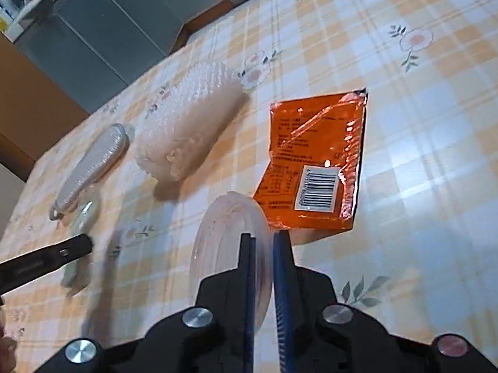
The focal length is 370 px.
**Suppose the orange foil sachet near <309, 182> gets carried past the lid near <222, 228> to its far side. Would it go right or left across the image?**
left

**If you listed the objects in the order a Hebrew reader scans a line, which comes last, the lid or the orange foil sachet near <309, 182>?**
the lid

